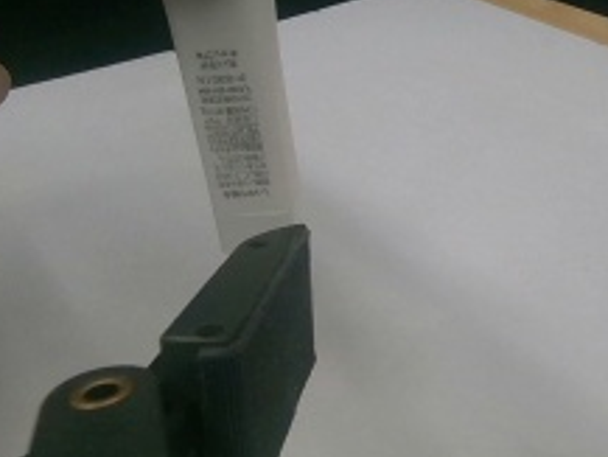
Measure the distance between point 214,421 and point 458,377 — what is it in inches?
6.13

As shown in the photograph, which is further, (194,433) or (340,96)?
(340,96)

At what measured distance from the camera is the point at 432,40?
0.448 m

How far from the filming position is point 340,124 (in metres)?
0.362

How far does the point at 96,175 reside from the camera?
0.342 metres

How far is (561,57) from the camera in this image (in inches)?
16.05

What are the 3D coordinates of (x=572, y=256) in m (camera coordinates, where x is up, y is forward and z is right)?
(-0.012, 0.249, 0.117)

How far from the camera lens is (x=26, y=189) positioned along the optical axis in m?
0.339

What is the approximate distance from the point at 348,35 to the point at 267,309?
42.3 cm

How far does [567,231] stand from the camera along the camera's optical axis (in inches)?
10.36

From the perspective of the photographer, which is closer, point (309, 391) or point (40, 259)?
point (309, 391)

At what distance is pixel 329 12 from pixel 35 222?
301 mm

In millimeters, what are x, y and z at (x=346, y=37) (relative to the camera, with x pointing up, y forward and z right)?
(145, 465, 33)

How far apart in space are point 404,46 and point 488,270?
0.249 metres

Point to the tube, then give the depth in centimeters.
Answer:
(236,105), 14.2 centimeters

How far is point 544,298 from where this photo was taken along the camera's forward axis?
232mm

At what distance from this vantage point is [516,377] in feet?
0.672

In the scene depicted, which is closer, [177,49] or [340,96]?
[177,49]
